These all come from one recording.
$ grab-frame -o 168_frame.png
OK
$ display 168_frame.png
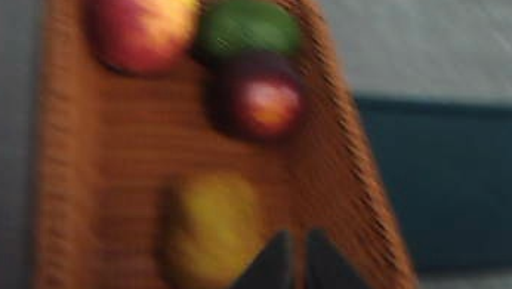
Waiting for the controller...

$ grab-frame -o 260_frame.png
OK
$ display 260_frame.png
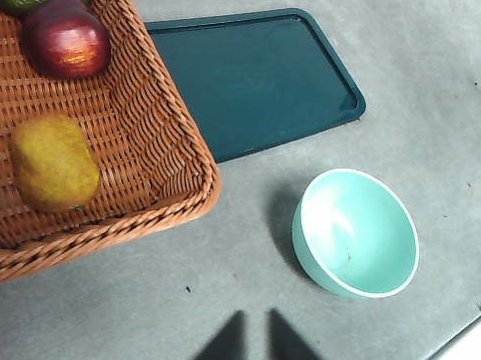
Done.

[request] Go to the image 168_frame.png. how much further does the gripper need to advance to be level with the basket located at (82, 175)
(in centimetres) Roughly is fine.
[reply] approximately 23 centimetres
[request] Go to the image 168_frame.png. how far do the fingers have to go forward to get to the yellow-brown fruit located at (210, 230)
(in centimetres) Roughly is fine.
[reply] approximately 20 centimetres
